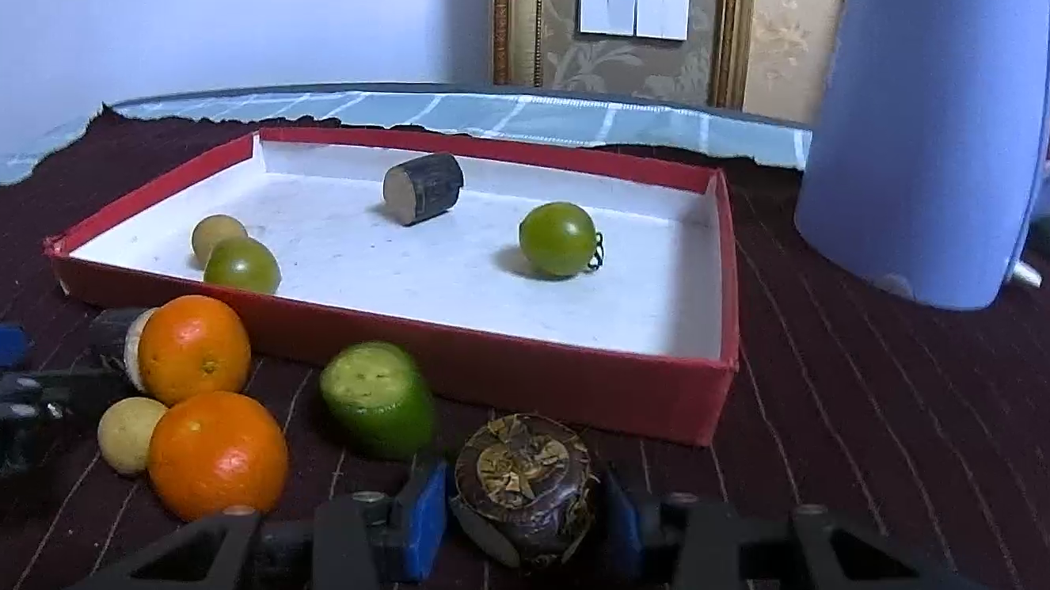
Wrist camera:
**Question:** First claim: the round green fruit at (557, 237) is nearer the camera than the cut green fruit at (378, 398). Second claim: the cut green fruit at (378, 398) is nearer the camera than the round green fruit at (557, 237). Which is true, the second claim or the first claim?
**Answer:** The second claim.

**Question:** If the two objects were actually the same size, which would look smaller in the image, the short dark cylindrical stub at (424, 188) or the cut green fruit at (378, 398)?
**Answer:** The short dark cylindrical stub.

**Question:** To tow the small yellowish fruit at (127, 432) further from the centre of the photo, which side of it should the rope be tied to, right or left?
**Answer:** Left.

**Question:** If the tall blue plastic kettle at (940, 102) were shoved to the left across the picture, would it head toward the edge or the middle?
**Answer:** The middle.

